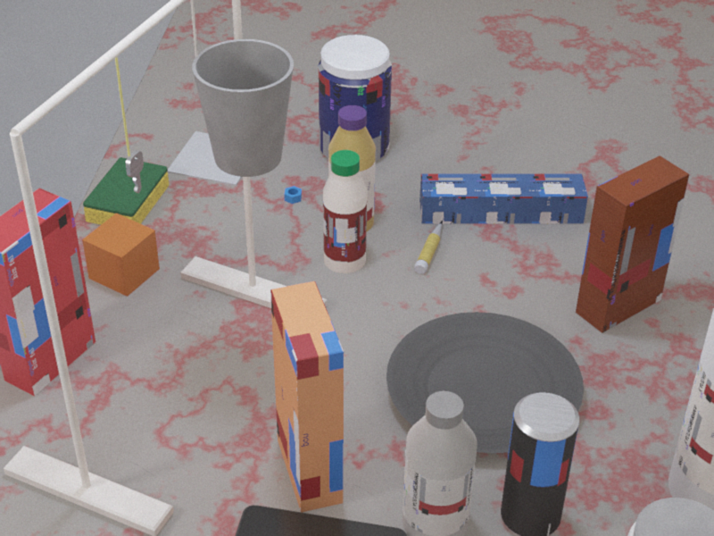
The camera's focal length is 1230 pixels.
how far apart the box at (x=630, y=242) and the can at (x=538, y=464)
30cm.
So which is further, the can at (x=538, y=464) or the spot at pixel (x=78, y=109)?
The spot at pixel (x=78, y=109).
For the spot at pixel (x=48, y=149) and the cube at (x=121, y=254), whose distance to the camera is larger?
The spot at pixel (x=48, y=149).
